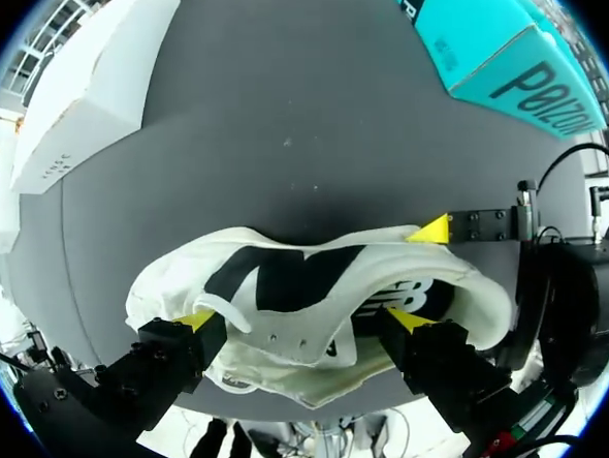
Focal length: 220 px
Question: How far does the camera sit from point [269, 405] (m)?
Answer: 0.200 m

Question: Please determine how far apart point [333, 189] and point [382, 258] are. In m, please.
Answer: 0.085 m

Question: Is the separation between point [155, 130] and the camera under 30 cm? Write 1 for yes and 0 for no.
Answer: 1

